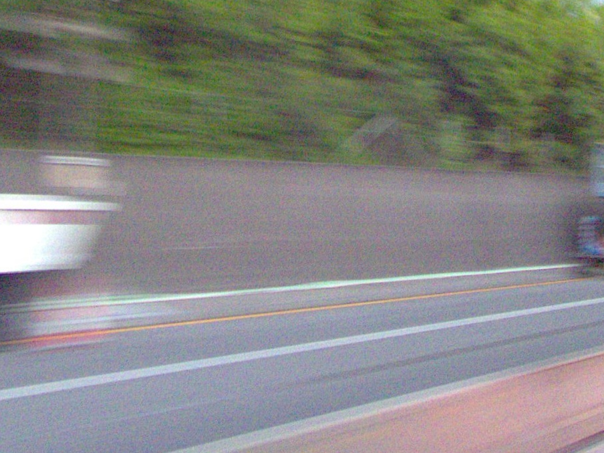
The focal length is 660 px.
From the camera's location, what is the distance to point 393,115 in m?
16.8

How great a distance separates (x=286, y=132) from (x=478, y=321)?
22.7 ft

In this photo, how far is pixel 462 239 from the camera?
49.6 feet

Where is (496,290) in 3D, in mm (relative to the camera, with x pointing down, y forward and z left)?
(1181, 12550, -3721)

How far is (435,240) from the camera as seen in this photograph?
14.6 meters

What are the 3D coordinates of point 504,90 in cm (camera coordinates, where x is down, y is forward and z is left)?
(-394, 1977, -612)

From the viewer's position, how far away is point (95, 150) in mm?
11882

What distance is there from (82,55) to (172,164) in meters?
2.06

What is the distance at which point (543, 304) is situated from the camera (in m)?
10.8

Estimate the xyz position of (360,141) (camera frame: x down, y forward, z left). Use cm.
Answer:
(-211, 1709, -153)

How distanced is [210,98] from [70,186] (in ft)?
15.1

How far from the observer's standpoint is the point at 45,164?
949 cm

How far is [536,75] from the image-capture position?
67.2 ft

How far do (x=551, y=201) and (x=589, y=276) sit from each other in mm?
2754

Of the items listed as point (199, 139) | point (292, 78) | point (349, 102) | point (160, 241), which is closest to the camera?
point (160, 241)

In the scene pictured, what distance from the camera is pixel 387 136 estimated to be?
63.8ft

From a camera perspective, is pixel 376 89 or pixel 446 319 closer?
pixel 446 319

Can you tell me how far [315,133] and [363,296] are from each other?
5.02m

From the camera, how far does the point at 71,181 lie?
9.73 metres

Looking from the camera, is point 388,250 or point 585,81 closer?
point 388,250

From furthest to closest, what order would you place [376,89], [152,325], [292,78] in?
[376,89], [292,78], [152,325]

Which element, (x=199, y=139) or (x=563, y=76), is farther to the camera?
(x=563, y=76)

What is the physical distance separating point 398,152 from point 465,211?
2.90 m
